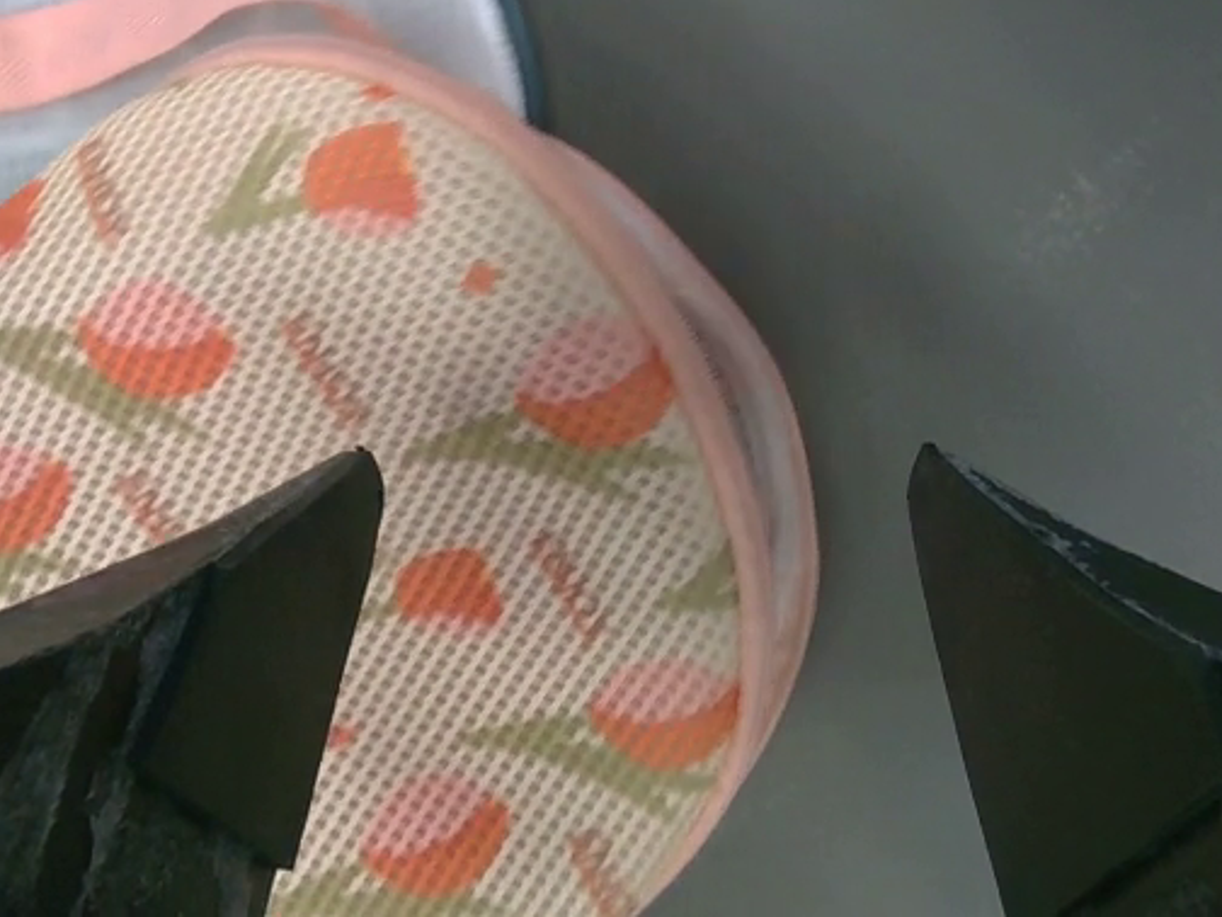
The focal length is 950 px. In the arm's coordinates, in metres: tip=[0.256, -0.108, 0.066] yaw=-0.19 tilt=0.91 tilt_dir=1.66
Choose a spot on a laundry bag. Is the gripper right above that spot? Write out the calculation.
Laundry bag: pixel (311, 251)
Where the gripper would land: (680, 458)
Offset right in the image ≈ -0.064 m
Offset up in the image ≈ 0.036 m
Image right, in the arm's axes = (cos(yaw), sin(yaw)) = (cos(-0.19), sin(-0.19)) = (0.982, -0.189)
Image up, in the arm's axes = (-sin(yaw), cos(yaw)) = (0.189, 0.982)
Move = offset right · image right + offset up · image up = -0.064 · (0.982, -0.189) + 0.036 · (0.189, 0.982) = (-0.056, 0.047) m
New position = tip + move = (0.256, -0.108) + (-0.056, 0.047) = (0.200, -0.061) m
Distance to move = √((-0.056)² + 0.047²) = 0.073 m
Lined up (within 0.02 m)? 0.073 ≥ 0.02, so no
